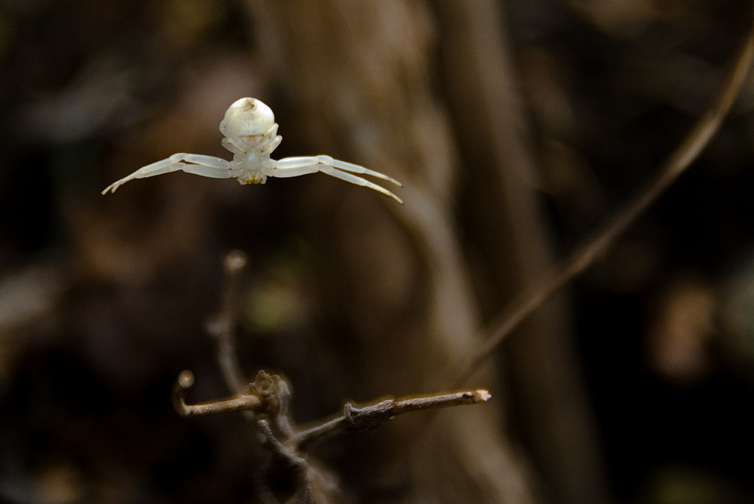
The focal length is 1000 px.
Looking at this photo, what's the depth of the white spider at (255, 154)?
A: 7.8 centimetres
B: 16.6 centimetres
A
depth of the twig at (386, 413)
A: 7.4 centimetres
B: 15.7 centimetres
C: 3.5 centimetres
D: 1.6 centimetres
A
How long would a straight line from the white spider at (255, 154) to the twig at (386, 413) be in cm?
2.2 centimetres.
Need depth of the spot at pixel (258, 391) from the camera.
A: 1.8 centimetres
B: 7.8 centimetres
C: 4.7 centimetres
D: 2.9 centimetres
B
